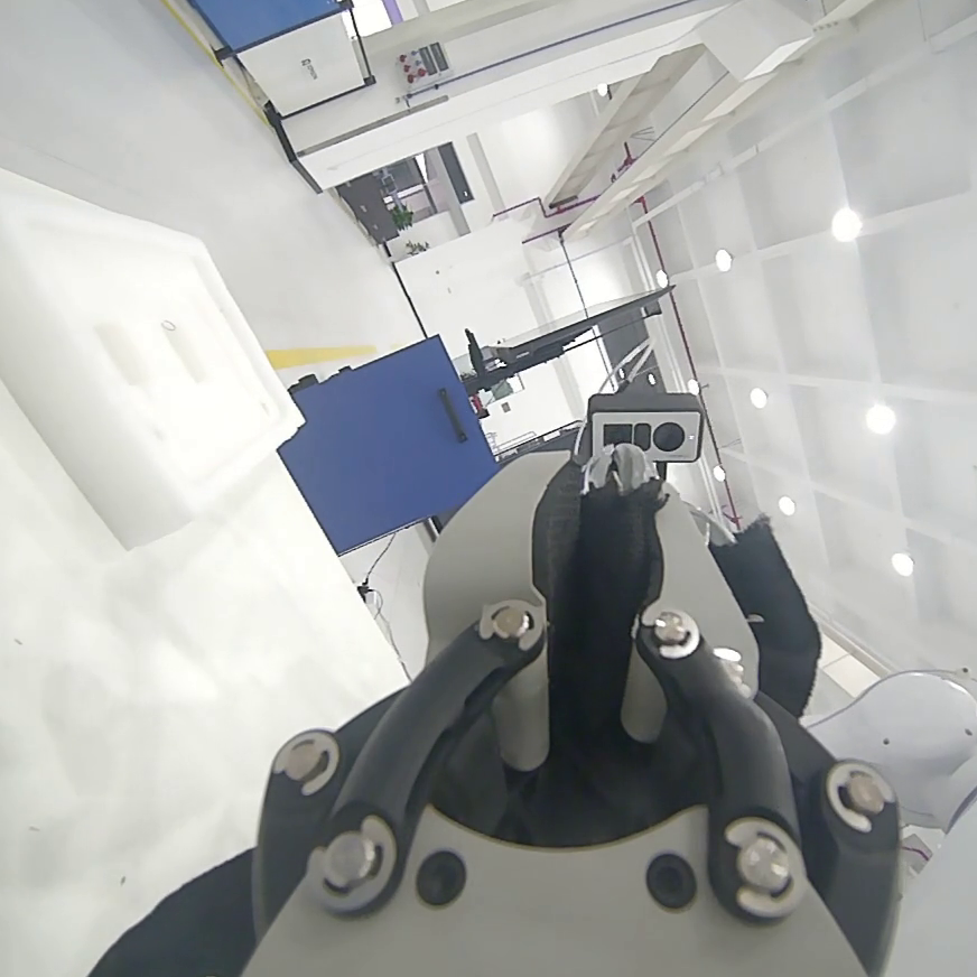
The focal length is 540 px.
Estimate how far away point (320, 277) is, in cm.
384.9
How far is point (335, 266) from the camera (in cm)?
446.7
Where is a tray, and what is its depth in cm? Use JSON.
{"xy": [44, 282], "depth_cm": 26.0}
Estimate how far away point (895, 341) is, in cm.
386.2
